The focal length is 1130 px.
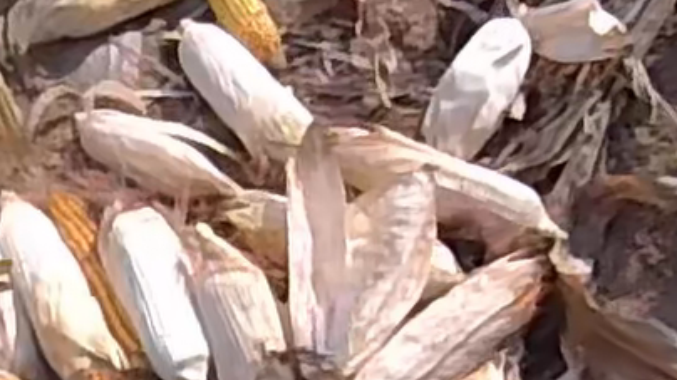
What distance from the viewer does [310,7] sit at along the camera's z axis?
4.189 feet

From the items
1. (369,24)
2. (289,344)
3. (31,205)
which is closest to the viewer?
(289,344)

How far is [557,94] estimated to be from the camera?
1.20 meters

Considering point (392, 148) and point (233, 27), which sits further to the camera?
point (233, 27)

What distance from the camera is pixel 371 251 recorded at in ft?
3.31

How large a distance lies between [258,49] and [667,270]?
47.9 centimetres

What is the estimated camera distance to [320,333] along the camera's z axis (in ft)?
3.17

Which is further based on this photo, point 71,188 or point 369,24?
point 369,24

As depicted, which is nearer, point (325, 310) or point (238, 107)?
point (325, 310)

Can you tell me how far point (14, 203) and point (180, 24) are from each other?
0.915ft

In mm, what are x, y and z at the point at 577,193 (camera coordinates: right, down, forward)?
(233, 3, 1103)

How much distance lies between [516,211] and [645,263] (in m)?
0.13

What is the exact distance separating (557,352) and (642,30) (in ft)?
1.13

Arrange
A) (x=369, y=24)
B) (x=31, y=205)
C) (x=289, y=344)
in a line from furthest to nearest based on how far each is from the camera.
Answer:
(x=369, y=24) → (x=31, y=205) → (x=289, y=344)

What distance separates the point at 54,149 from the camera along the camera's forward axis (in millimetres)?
1138

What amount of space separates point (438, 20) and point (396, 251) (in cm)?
36.0

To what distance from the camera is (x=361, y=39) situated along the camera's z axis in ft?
3.93

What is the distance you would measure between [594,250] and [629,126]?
0.14 m

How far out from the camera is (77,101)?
3.808 ft

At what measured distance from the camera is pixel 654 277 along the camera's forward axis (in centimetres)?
104.3

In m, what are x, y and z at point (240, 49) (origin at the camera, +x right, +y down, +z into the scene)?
(-0.101, -0.145, 1.164)

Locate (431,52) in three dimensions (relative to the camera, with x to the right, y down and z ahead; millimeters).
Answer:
(103, -152, 1252)

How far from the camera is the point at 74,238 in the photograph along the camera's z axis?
1047 millimetres
